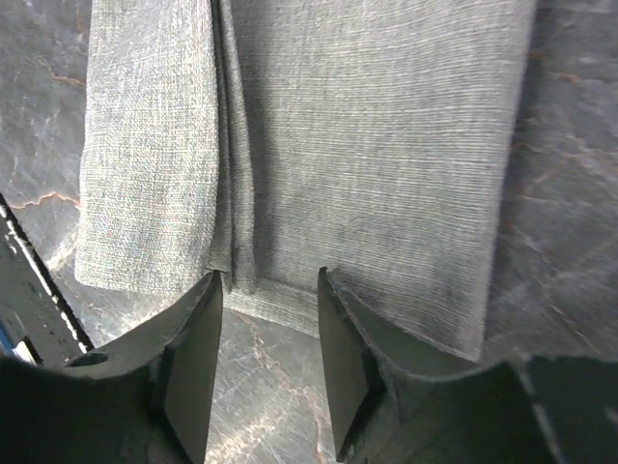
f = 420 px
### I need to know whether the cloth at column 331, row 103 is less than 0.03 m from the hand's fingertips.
No

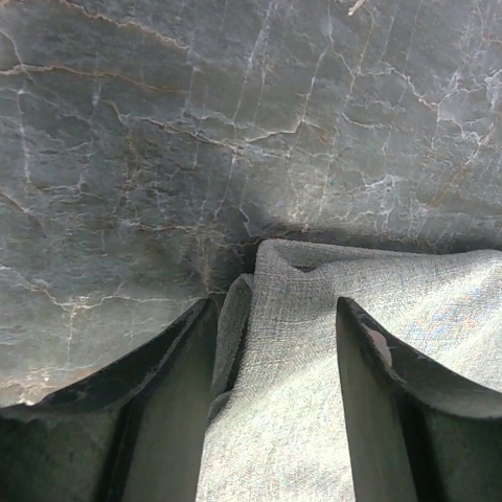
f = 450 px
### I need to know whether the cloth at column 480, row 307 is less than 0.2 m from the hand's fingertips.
Yes

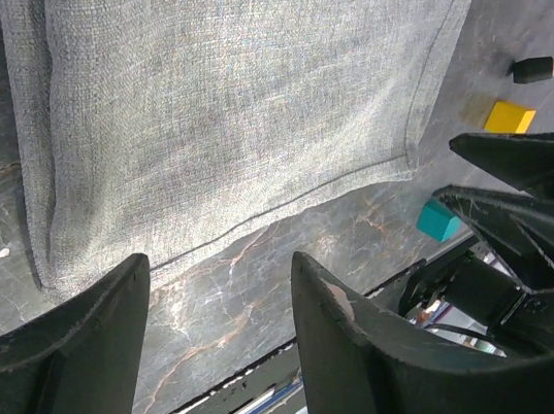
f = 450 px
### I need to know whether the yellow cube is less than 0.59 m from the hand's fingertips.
Yes

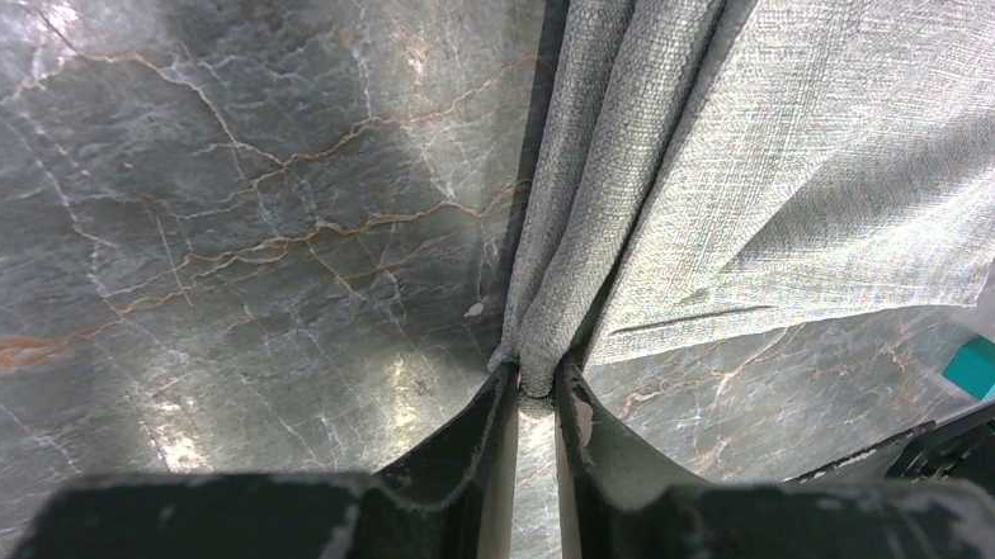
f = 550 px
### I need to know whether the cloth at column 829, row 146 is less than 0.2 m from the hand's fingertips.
Yes

